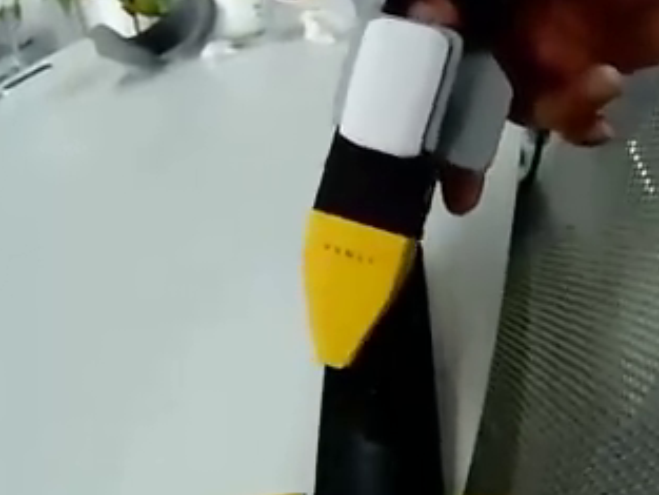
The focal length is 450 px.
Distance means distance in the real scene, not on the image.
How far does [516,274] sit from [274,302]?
11.6 centimetres

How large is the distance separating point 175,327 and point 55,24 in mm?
3149

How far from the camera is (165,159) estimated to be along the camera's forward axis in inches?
12.28

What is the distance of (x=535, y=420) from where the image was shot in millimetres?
141

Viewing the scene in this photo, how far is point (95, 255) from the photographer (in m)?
0.23

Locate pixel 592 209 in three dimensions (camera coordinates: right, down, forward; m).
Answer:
(0.121, -0.019, 0.180)

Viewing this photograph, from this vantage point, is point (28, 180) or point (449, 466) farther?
point (28, 180)

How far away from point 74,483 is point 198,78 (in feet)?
1.41

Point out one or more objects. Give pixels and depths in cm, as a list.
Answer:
- wide white table [47, 346]: 18.4 cm
- long black remote control [377, 441]: 10.7 cm

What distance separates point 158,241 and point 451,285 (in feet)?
0.52

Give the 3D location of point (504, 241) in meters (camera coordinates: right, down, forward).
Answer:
(0.085, -0.004, 0.206)

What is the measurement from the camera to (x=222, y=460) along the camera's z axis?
13.8cm

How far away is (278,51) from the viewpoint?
0.51 m

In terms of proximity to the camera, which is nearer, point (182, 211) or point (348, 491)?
point (348, 491)

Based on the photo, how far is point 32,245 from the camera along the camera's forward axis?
0.25m

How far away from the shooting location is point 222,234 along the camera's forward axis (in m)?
0.23

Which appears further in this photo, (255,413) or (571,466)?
(255,413)

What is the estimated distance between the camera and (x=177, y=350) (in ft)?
0.58
